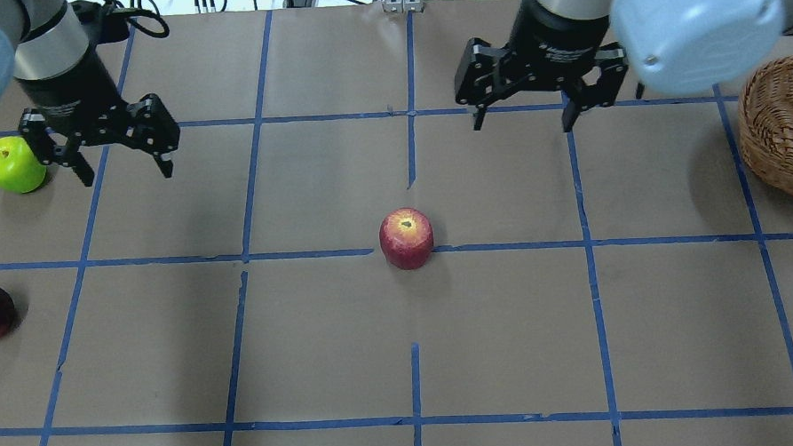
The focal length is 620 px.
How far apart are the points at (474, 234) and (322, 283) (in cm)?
22.6
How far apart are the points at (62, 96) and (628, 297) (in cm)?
70.3
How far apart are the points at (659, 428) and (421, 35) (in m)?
0.704
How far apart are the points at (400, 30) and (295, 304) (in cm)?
50.7
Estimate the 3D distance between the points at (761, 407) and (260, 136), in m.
0.799
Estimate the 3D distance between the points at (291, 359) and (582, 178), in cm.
49.4
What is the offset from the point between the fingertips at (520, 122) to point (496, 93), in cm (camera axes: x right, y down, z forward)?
-3.5, -1.1, -6.7
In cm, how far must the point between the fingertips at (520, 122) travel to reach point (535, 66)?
12.7
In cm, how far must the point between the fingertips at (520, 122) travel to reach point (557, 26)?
16.2
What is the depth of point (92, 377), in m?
0.831
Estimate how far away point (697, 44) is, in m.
0.317
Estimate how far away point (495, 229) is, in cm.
89.2
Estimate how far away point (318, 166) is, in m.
0.951
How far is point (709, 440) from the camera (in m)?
0.757
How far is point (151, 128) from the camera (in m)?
0.650
